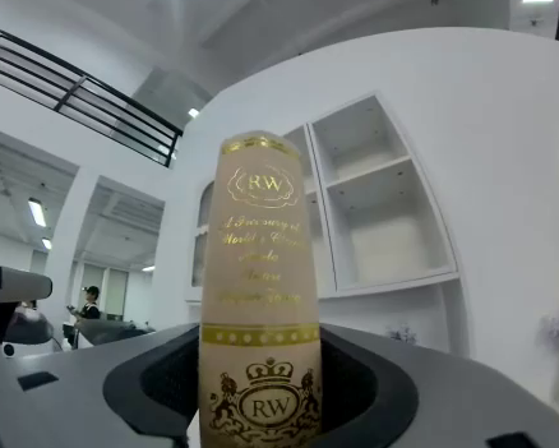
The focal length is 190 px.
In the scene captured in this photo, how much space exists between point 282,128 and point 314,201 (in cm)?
79.4

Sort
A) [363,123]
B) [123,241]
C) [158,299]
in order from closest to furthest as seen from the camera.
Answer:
[363,123]
[158,299]
[123,241]

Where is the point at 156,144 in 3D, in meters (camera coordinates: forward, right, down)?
(2.365, -1.772, -1.158)

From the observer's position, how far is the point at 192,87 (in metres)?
2.78

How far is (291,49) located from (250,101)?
10.032 feet

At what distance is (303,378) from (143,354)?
0.07 metres

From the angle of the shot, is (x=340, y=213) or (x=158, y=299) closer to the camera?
(x=340, y=213)

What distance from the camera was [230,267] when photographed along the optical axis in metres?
0.08

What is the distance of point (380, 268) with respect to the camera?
2.081 feet

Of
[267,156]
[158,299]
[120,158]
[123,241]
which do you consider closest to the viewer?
[267,156]

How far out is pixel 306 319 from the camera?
3.18 inches

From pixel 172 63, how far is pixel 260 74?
2.03 m

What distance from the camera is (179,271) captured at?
135.0 centimetres

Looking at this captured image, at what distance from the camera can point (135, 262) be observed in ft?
13.40

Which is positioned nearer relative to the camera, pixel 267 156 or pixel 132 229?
pixel 267 156

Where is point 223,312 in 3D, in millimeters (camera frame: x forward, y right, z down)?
(72, -22, 36)

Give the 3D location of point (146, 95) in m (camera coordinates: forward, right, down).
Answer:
(2.819, -2.542, -2.517)

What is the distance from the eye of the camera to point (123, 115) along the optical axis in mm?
1885

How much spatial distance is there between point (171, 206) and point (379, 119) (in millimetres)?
1942

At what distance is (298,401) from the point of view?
0.06m

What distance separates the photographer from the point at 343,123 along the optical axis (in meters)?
0.70

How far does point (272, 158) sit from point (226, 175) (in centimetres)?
2.7

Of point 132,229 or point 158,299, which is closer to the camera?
point 158,299
